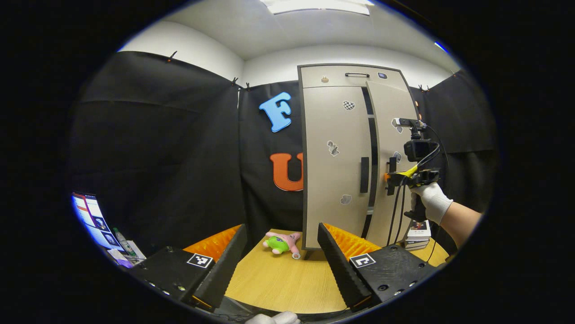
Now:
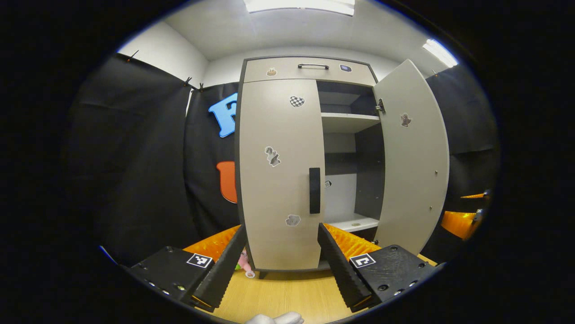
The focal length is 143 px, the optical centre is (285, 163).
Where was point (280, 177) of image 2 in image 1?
[339, 165]
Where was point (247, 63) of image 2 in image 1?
[301, 70]
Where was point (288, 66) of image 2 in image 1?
[337, 75]
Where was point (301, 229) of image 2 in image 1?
[351, 208]
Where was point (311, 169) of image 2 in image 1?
[362, 158]
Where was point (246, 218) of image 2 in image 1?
[309, 198]
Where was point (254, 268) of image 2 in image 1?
[304, 248]
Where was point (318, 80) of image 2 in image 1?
[362, 87]
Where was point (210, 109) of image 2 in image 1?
[260, 106]
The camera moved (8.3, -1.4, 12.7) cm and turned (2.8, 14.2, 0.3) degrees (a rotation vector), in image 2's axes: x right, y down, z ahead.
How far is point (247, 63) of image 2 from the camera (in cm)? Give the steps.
Same point in image 1: (301, 70)
Lens distortion: too large to triangulate
Depth by eye: about 41.0 cm
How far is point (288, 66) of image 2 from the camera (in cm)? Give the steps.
Same point in image 1: (337, 75)
Lens distortion: too large to triangulate
Depth by eye: about 40.7 cm
